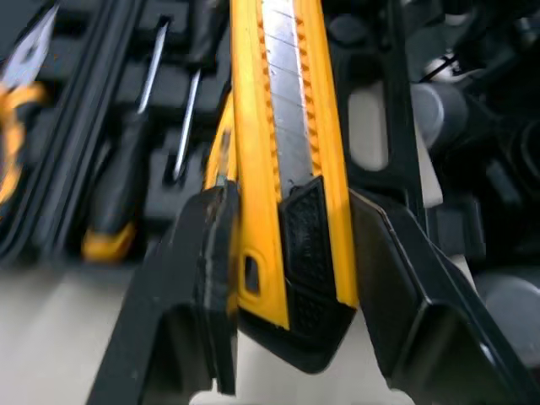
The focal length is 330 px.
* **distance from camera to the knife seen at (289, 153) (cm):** 10.0
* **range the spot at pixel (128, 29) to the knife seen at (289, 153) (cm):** 17.8
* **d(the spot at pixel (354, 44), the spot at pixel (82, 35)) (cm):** 17.7
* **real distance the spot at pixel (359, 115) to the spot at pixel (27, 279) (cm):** 20.0
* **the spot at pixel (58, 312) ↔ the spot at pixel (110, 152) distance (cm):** 8.1
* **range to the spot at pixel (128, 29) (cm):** 21.3
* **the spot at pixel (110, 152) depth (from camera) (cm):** 17.3
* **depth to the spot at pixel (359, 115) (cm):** 20.5
